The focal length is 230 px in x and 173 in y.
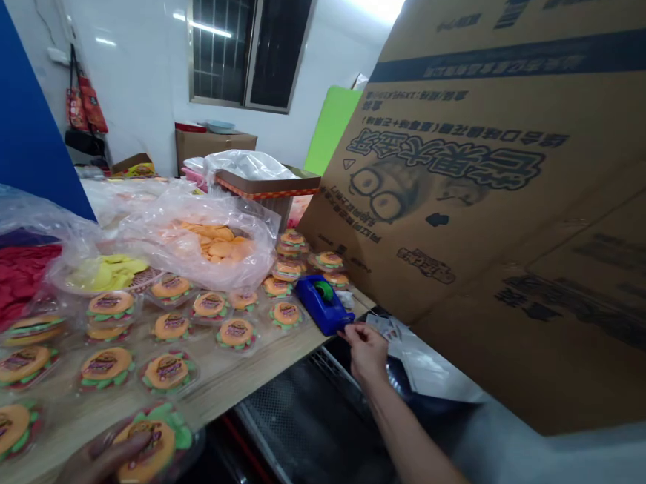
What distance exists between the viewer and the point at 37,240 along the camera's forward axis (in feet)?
1.300

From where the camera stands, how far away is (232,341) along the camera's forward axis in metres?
0.378

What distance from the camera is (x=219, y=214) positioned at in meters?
0.528

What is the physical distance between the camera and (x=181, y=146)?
1488 mm

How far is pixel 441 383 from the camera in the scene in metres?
0.763

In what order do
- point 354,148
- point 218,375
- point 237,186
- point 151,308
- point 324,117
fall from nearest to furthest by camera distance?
1. point 218,375
2. point 151,308
3. point 237,186
4. point 354,148
5. point 324,117

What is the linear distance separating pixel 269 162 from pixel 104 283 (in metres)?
0.577

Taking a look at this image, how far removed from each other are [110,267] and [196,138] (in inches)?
63.24

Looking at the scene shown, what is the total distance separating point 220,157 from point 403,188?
500 mm

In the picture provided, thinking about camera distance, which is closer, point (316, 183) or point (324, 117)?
point (316, 183)

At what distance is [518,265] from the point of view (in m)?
0.449

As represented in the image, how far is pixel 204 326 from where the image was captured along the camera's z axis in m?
0.404

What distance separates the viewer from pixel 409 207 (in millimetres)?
538

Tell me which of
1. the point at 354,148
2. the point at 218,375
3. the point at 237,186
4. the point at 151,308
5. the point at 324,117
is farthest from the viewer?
the point at 324,117

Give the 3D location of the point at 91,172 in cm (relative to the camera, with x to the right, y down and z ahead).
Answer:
(-121.9, -49.5, 95.1)

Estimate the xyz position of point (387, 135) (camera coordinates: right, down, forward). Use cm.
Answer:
(13.1, -30.2, 54.2)

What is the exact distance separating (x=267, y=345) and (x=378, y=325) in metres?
0.604

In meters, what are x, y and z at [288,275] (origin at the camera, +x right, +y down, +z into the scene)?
(-0.080, 0.101, 0.526)

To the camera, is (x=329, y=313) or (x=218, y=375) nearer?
(x=218, y=375)

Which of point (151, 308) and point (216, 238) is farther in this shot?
point (216, 238)

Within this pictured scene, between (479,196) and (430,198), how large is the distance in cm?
7.1

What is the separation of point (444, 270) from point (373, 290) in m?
0.179

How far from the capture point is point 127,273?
438 mm
